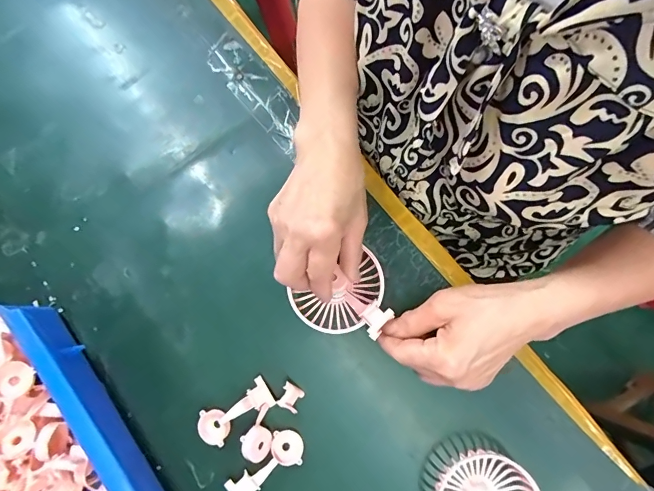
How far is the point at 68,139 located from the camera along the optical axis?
43.1 centimetres

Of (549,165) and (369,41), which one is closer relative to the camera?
(549,165)

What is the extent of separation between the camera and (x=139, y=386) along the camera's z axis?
0.382 m

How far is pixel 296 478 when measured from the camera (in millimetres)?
364

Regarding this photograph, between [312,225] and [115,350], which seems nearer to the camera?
[312,225]

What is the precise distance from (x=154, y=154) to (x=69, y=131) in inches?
3.93

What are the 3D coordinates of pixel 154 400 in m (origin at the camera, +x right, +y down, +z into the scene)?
(-0.164, 0.148, 0.380)

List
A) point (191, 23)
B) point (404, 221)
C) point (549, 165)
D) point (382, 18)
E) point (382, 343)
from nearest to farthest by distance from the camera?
point (549, 165) → point (382, 18) → point (382, 343) → point (404, 221) → point (191, 23)

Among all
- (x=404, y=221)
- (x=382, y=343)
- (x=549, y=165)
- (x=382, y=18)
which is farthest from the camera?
(x=404, y=221)

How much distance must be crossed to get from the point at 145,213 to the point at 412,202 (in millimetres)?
278

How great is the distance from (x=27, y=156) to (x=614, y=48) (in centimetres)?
51.3

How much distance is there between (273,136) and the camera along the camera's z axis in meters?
0.430

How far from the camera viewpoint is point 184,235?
1.355 ft

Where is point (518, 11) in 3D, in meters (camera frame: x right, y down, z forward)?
(0.100, -0.121, 0.207)

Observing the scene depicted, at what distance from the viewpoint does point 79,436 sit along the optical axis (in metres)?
0.337

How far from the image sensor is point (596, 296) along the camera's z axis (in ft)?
1.002

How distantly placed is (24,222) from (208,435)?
0.944ft

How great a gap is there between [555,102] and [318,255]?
188mm

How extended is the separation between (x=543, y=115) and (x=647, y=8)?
0.069 m

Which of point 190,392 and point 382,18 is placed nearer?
point 382,18

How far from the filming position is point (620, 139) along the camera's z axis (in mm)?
211

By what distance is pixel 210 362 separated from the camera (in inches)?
15.14

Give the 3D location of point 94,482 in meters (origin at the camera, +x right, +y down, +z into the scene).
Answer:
(-0.193, 0.196, 0.331)
